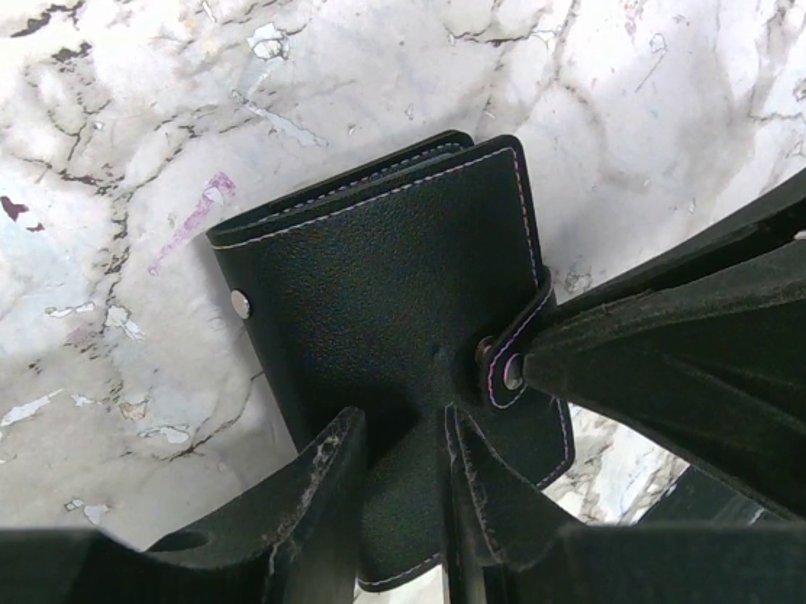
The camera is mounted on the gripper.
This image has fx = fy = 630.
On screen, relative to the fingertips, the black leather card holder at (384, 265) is higher.
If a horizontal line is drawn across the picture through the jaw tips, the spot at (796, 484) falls below it.
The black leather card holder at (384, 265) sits 0.144m from the camera.
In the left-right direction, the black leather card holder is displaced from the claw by 0.004m to the left.
